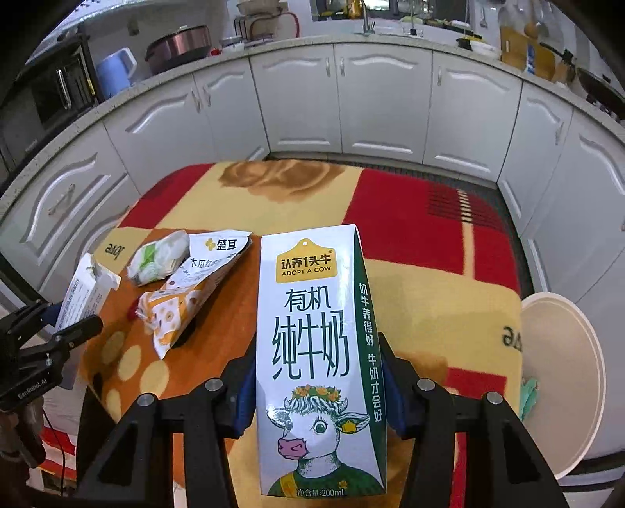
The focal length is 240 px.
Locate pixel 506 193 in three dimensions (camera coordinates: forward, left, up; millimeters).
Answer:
(890, -981, 430)

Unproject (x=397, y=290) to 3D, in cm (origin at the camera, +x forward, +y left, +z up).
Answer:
(18.4, -6.6, -1.1)

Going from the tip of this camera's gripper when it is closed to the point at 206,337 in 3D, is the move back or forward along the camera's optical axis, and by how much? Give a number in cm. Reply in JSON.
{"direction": "forward", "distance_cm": 4.9}

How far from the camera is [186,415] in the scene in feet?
0.193

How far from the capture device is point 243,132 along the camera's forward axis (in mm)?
1054

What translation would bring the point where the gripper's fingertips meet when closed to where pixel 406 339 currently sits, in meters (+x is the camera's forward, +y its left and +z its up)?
(0.031, -0.065, -0.008)

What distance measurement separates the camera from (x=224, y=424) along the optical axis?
6.3 cm

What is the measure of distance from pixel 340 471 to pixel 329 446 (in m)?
0.011

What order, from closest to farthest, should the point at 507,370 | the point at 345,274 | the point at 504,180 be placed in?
the point at 345,274, the point at 507,370, the point at 504,180

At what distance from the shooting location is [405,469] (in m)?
0.108

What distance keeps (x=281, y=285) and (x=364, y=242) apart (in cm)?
13.4

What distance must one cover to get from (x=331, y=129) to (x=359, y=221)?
3.855 ft

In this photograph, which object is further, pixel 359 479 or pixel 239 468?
pixel 239 468

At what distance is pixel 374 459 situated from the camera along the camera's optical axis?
6.7 cm

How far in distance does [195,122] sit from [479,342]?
107.1 cm

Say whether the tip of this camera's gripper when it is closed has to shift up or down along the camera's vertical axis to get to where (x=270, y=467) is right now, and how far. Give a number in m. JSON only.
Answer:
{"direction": "down", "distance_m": 0.034}

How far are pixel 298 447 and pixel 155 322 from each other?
0.140 metres

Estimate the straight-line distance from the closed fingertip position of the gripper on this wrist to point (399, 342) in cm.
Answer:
6.7

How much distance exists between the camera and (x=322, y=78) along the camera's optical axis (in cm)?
89.0

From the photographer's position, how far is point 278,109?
1.098 m

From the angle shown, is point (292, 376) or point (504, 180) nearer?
point (292, 376)

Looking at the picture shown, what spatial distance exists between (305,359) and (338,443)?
34mm

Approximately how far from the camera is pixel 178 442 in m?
0.128

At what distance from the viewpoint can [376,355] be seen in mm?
88

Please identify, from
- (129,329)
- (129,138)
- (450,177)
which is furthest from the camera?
(450,177)

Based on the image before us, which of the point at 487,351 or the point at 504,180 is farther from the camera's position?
the point at 504,180

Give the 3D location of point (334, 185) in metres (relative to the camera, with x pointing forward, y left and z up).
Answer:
(0.276, -0.024, 0.111)
